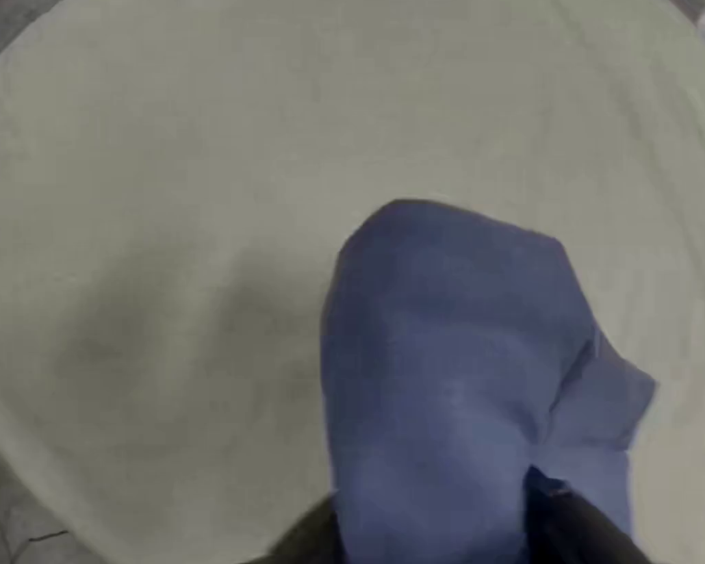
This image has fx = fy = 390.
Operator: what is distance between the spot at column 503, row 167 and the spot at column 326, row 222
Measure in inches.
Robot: 5.4 in
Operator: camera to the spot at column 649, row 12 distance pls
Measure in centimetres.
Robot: 43.0 cm
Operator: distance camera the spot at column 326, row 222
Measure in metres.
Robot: 0.218 m
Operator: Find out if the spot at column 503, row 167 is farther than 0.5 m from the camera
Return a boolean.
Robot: False
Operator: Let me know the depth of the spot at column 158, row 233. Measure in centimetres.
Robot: 19.9 cm
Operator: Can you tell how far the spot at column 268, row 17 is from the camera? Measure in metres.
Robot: 0.260 m
